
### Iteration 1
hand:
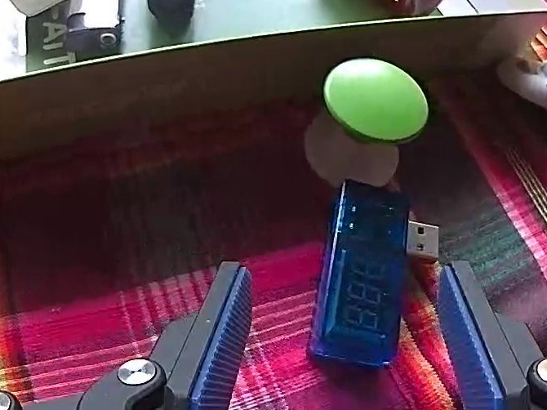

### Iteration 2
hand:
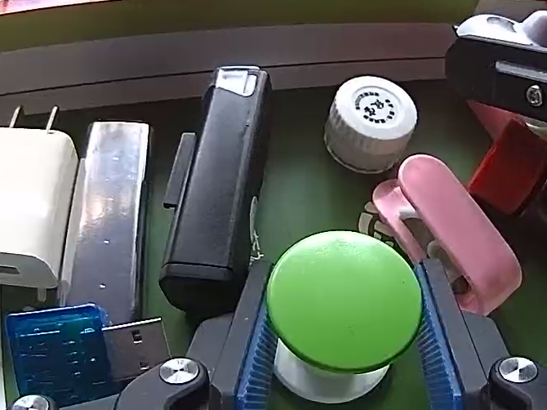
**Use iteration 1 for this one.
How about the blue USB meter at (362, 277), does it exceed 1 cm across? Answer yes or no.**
Yes.

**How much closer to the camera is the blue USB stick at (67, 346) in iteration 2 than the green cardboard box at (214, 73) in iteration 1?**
6.4 cm.

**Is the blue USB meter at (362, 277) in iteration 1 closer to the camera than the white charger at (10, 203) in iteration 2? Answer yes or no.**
No.

